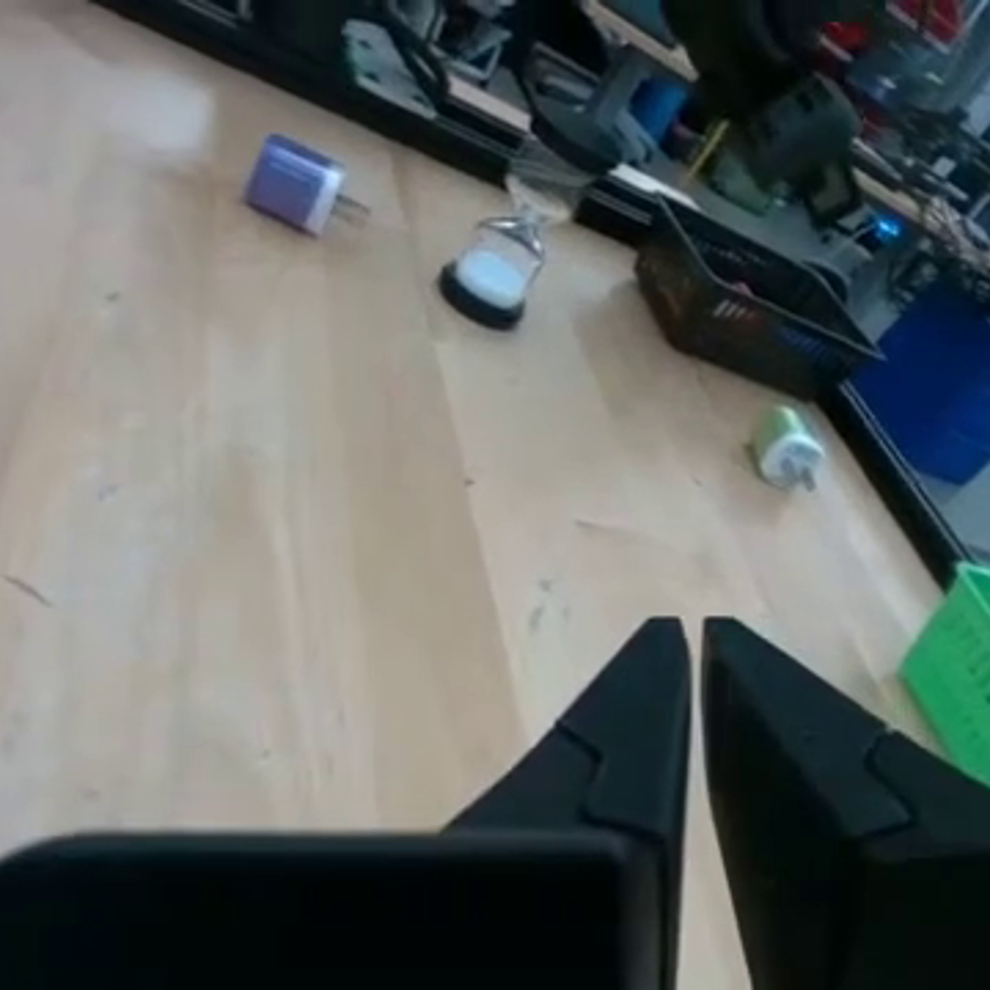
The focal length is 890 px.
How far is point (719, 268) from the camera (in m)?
0.61
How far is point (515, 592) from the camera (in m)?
0.30
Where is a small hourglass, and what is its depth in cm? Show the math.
Position in the image: (573, 149)
Edges: (473, 320), (586, 116)
Size in pixels = sqrt((586 - 473)^2 + (320 - 116)^2) = 233 px
Actual size ≈ 10.6 cm
Depth = focal length * actual size / size in pixels = 890 * 10.6 / 233 = 40.5 cm
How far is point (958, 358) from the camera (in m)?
3.01
